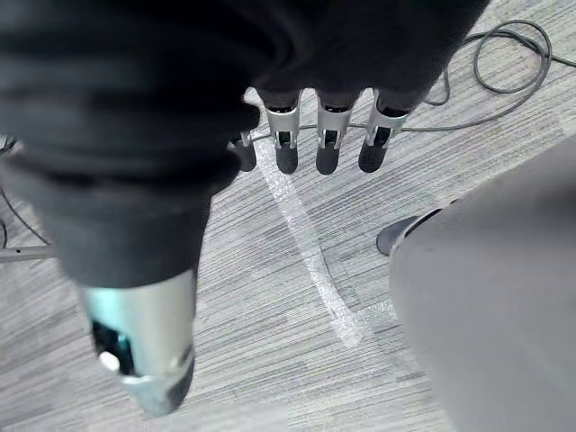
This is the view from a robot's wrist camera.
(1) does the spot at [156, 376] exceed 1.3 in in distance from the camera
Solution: Yes.
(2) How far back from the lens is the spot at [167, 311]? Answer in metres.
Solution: 0.062 m from the camera.
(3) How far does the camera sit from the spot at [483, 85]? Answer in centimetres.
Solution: Estimated at 53.2 cm.
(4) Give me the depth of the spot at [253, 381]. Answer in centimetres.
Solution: 66.0 cm or so.
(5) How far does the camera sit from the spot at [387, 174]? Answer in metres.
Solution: It's about 0.579 m away.
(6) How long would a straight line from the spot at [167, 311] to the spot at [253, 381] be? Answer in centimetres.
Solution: The distance is about 69.7 cm.
